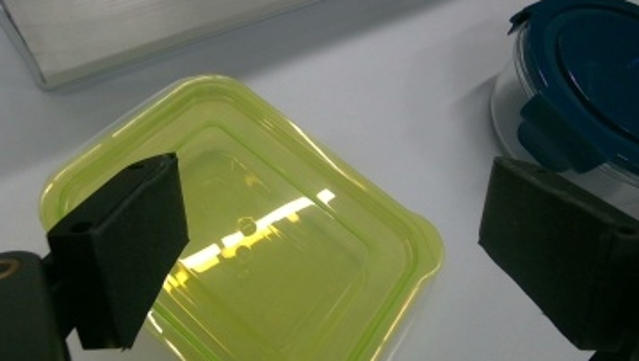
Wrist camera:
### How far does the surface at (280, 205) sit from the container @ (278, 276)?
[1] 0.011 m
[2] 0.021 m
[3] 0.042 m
3

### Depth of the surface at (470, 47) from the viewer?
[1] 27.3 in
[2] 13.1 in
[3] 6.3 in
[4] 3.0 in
2

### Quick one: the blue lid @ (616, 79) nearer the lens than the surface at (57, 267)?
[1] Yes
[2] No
2

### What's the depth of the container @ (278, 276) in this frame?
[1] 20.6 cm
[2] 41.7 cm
1

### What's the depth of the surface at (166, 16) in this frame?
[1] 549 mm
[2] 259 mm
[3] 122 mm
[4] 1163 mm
2

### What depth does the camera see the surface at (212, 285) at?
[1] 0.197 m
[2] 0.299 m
1

